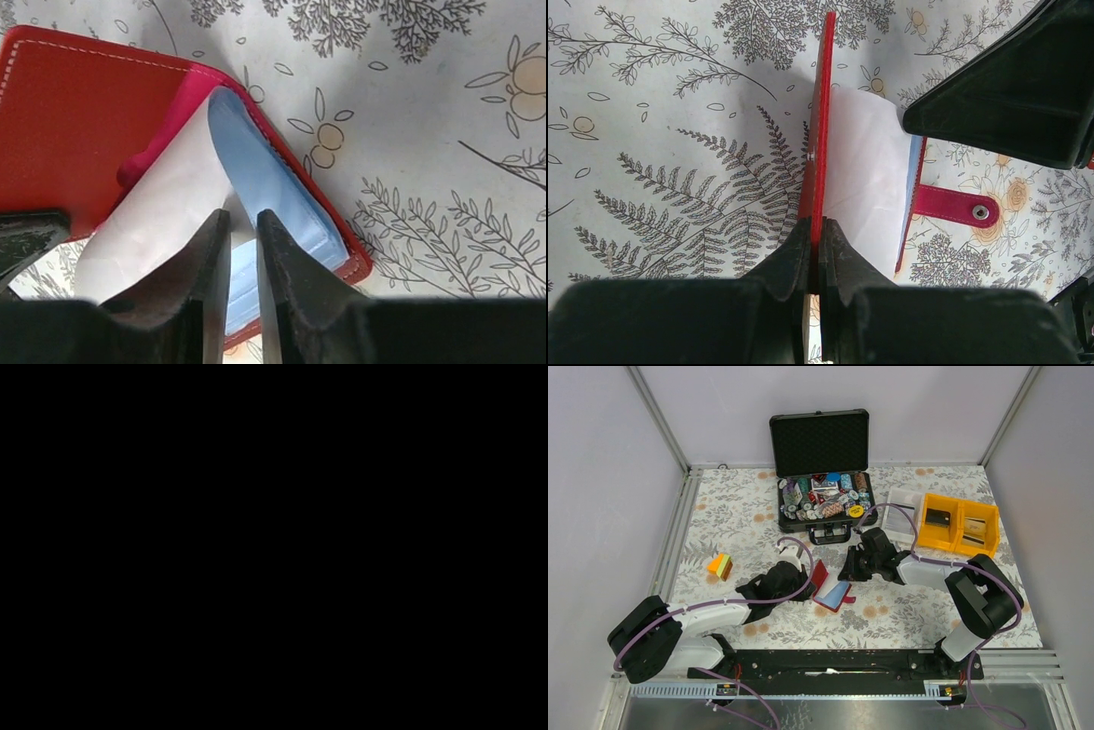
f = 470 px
Hey, is the card holder at (64, 123) within 0.04 m of your fingertips right now? (Y/N) N
